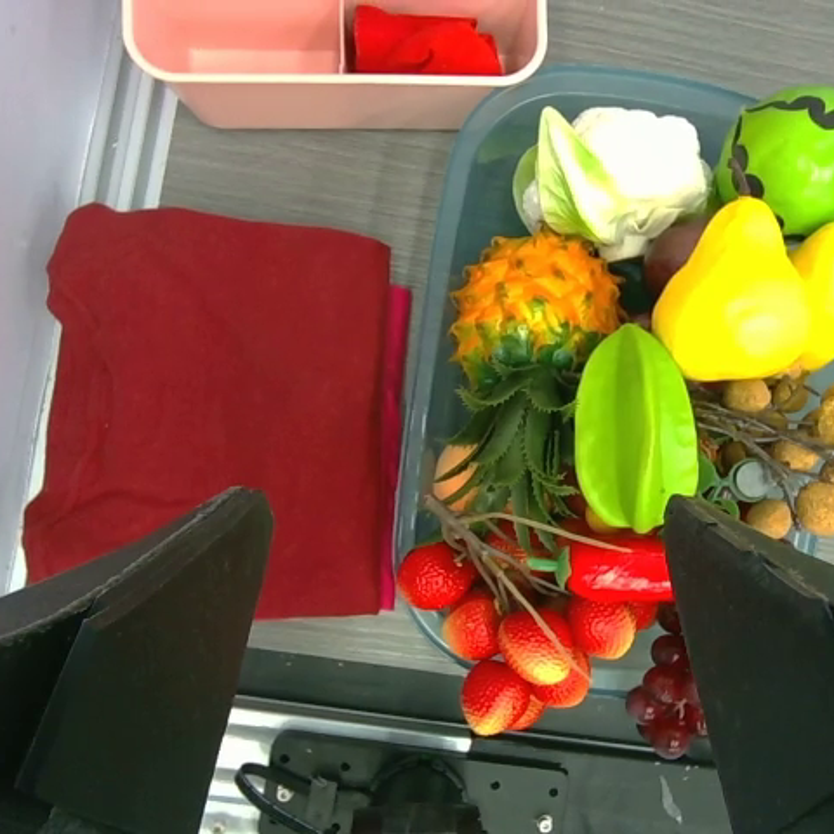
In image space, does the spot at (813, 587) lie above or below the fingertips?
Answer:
below
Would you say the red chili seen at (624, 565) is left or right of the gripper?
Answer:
right
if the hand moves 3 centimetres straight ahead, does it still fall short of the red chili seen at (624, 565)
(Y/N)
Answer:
Y
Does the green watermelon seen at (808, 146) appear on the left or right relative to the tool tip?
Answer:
right
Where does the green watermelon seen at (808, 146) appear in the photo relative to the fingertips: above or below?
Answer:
above
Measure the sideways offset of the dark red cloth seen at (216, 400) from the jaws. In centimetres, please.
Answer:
15.7 centimetres to the left
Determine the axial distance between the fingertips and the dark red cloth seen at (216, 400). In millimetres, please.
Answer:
around 197 millimetres
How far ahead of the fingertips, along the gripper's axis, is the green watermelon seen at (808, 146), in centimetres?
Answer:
around 23.8 centimetres
